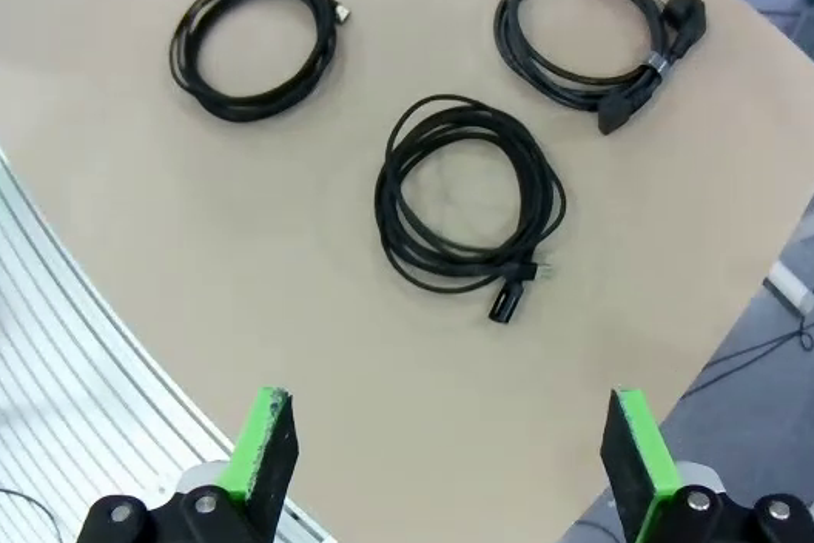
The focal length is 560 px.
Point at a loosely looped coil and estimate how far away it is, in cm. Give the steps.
Position in the image: (387, 209)
Edge pixels: (427, 289), (504, 113)
Span in the image = sqrt((504 - 427)^2 + (289 - 113)^2) = 192 px
Real span: about 14.7 cm
Distance = focal length * real span / span in the image = 560 * 14.7 / 192 = 42.9 cm
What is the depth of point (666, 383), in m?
0.397
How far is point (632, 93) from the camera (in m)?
0.412
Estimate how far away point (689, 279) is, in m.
0.407
